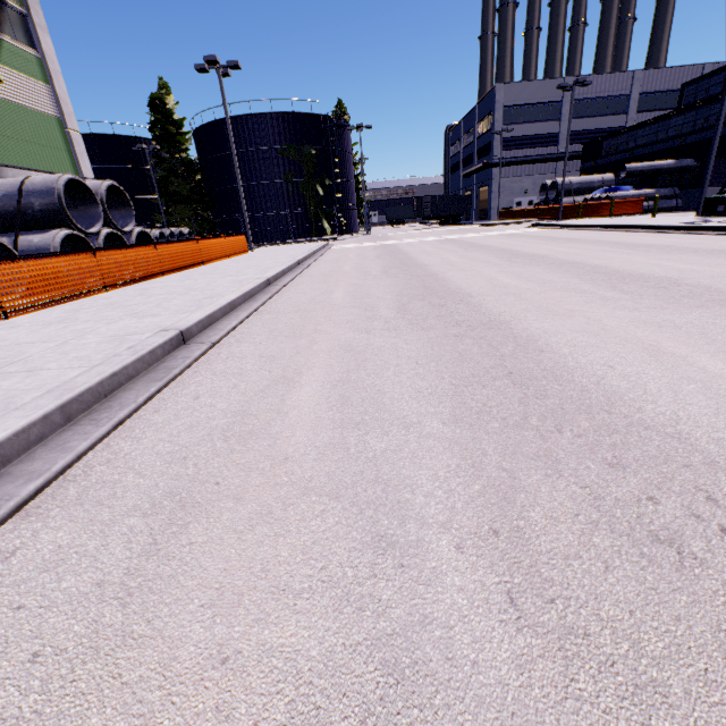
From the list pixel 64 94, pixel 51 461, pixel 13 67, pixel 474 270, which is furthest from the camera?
pixel 64 94

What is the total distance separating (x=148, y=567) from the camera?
1752 millimetres

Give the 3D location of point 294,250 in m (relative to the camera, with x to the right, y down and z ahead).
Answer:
(-3.98, -6.54, 21.03)

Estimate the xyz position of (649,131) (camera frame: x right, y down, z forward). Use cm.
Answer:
(2611, -2115, 3309)

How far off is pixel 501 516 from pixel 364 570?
0.75m

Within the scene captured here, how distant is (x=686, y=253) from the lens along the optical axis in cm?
945

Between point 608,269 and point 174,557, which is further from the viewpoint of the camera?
point 608,269

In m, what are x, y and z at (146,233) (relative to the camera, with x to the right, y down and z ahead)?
(-9.92, -5.97, 16.67)

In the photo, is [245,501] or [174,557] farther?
[245,501]

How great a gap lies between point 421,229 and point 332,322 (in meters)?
41.4

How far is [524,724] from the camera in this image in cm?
111

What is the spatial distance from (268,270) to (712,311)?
1049 centimetres

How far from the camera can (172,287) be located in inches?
377

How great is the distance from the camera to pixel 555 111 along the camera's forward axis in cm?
4397

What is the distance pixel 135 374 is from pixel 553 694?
4310 millimetres

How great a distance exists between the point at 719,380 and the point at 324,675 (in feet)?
12.0

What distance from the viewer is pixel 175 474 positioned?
242cm

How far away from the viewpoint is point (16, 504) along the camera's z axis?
2.20 meters

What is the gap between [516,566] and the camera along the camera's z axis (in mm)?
1597

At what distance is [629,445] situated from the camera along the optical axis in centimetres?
232

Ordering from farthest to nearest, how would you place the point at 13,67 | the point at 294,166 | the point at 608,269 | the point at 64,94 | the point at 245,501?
the point at 294,166 → the point at 64,94 → the point at 13,67 → the point at 608,269 → the point at 245,501

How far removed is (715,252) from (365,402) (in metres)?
11.3
